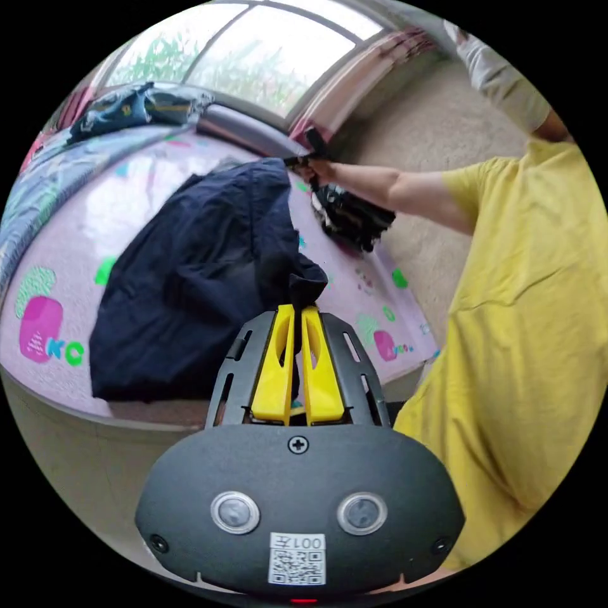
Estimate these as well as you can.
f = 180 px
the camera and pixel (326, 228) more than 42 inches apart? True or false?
False
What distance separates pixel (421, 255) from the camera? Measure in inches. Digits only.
32.6
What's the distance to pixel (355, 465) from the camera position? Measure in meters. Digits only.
0.038
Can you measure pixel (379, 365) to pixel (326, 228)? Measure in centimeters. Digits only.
64.0
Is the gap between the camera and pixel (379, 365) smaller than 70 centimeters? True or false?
True
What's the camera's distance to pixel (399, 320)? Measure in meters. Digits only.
0.788
